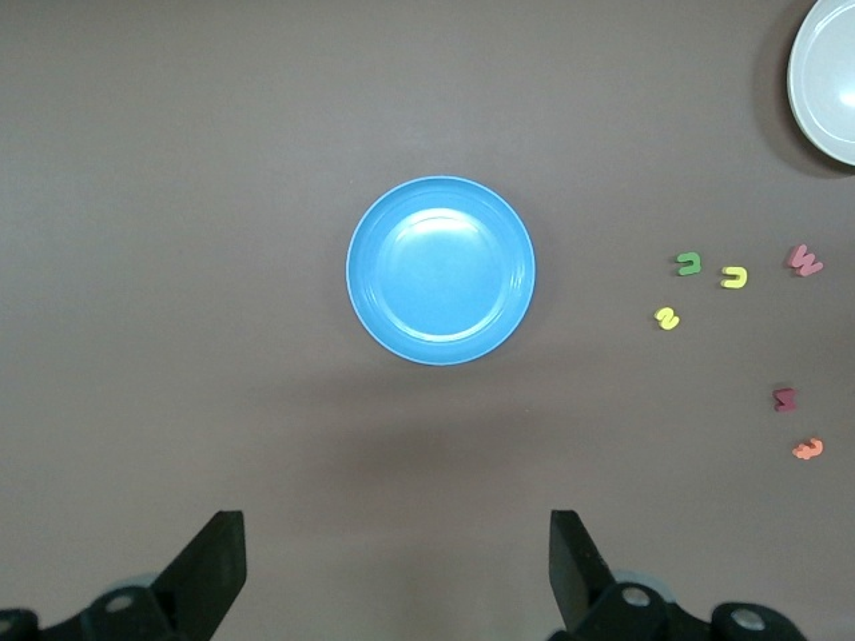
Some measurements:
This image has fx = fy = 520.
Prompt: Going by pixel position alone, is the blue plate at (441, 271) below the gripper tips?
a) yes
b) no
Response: b) no

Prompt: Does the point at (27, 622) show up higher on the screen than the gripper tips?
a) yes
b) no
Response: b) no

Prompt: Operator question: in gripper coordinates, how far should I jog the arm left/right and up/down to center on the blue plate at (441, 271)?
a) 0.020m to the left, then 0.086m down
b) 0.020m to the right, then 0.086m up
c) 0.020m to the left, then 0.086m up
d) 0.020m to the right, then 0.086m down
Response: b) 0.020m to the right, then 0.086m up

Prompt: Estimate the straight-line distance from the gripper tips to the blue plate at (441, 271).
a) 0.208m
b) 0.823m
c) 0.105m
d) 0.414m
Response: d) 0.414m

